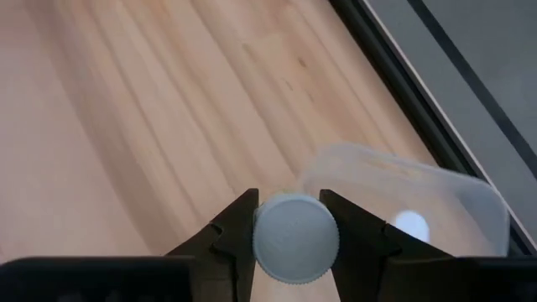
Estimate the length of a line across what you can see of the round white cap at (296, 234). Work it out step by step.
Physical span ≈ 2.8 cm
Edges: (296, 193), (296, 283)
Span in the image = 283 - 193 = 90 px
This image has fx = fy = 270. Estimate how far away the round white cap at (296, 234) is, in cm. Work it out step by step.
Depth = focal length · physical span / span in the image = 270 · 2.8 / 90 = 8.4 cm
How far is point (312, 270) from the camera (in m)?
0.084
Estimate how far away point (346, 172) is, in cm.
26.0
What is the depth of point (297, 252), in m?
0.083
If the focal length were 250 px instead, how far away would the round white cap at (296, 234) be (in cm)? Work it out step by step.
Depth = focal length · physical span / span in the image = 250 · 2.8 / 90 = 7.8 cm
